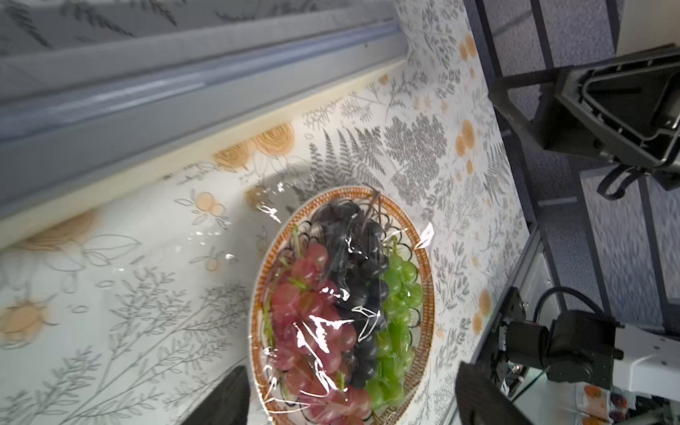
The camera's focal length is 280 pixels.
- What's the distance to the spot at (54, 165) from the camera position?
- It's 0.113m away.
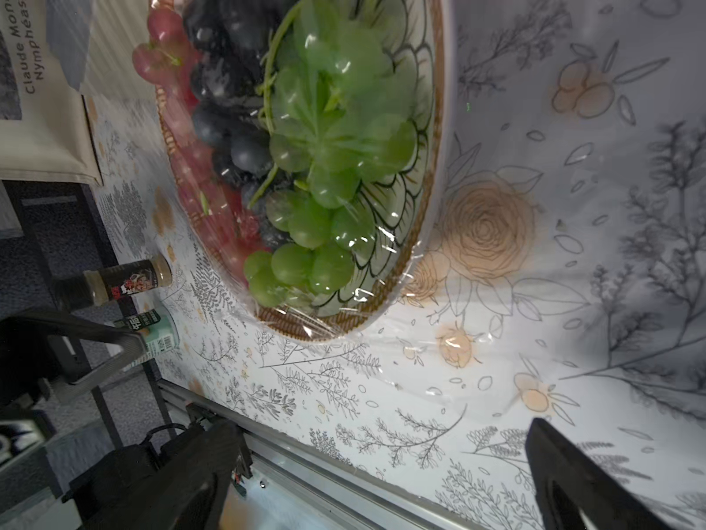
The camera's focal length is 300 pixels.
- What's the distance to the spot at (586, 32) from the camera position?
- It's 0.083m away.
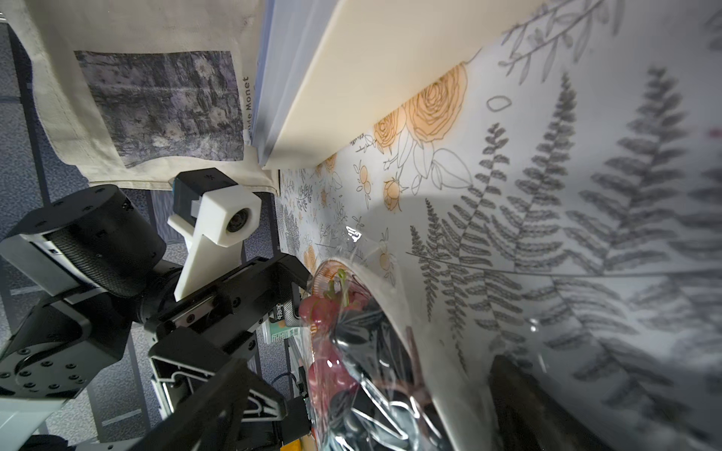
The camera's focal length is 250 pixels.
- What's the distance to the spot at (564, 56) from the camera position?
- It's 0.069m away.
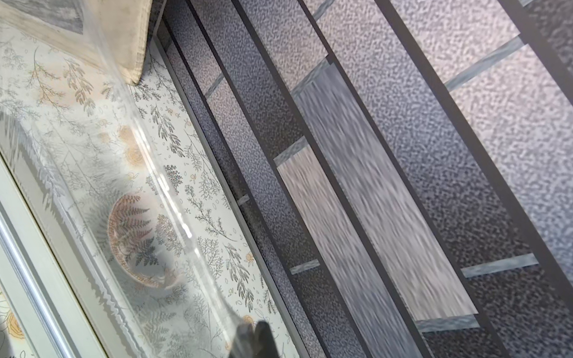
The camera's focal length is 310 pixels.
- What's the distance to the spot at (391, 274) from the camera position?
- It's 0.469m away.
